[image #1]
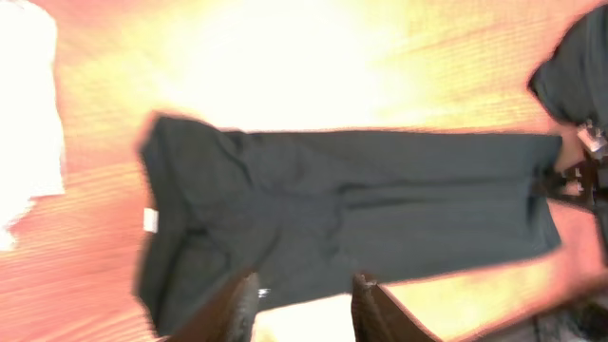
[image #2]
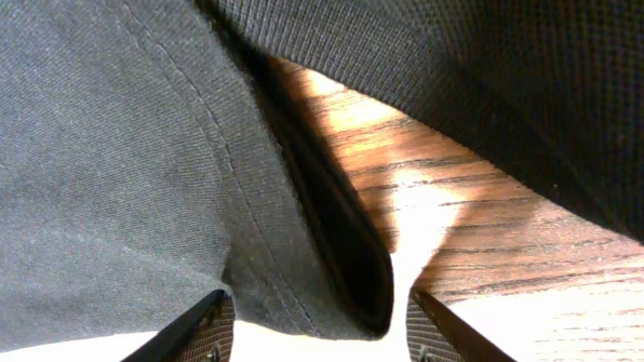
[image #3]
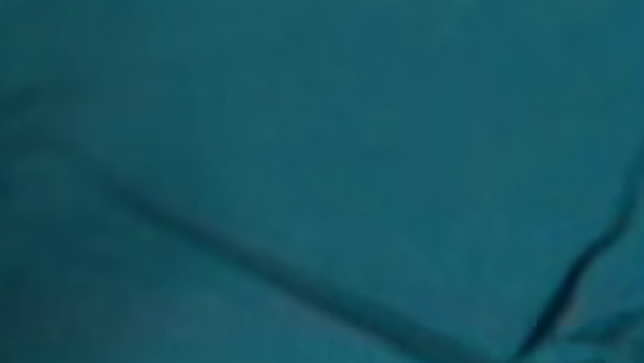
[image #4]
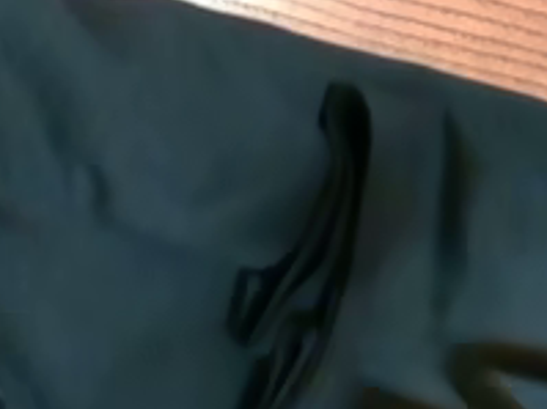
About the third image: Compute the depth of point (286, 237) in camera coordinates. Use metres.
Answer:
~0.360 meters
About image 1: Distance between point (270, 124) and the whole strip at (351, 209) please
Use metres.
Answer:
~0.156 meters
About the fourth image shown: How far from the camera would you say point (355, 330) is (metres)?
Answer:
~0.352 meters
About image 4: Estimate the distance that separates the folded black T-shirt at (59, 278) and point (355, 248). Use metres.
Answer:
~0.112 meters
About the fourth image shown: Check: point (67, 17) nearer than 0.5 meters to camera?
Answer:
yes
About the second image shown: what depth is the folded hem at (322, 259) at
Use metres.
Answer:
~0.075 meters
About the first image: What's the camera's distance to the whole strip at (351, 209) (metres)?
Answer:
~0.416 meters
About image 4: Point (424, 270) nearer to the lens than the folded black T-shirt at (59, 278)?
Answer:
no
